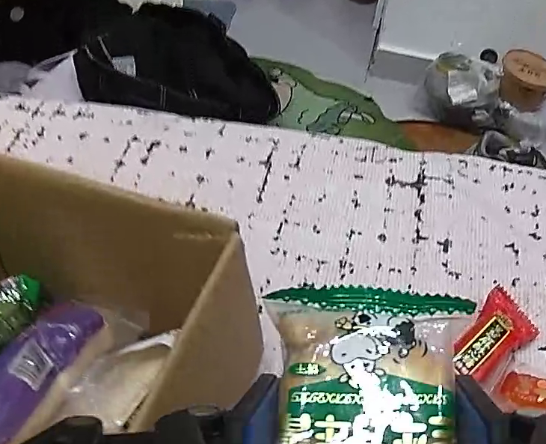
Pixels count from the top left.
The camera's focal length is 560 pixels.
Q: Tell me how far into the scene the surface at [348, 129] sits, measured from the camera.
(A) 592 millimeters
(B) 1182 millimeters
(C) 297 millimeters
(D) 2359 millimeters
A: (B)
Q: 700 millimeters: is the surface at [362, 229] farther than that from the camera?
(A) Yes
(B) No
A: (B)
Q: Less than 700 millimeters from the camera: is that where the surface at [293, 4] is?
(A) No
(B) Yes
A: (A)
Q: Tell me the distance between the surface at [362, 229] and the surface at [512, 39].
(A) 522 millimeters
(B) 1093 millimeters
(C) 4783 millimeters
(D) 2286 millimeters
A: (B)
